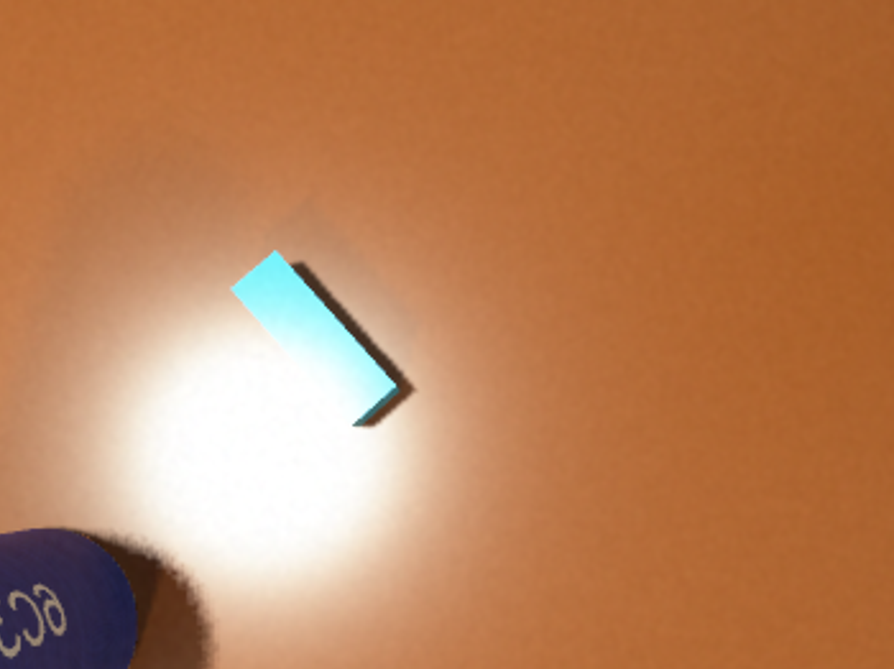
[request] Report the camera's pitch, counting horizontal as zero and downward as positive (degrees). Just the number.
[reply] 82
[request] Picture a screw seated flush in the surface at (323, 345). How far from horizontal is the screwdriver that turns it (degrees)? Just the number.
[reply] 90
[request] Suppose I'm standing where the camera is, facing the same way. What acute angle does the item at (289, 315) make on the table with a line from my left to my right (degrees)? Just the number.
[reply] 48
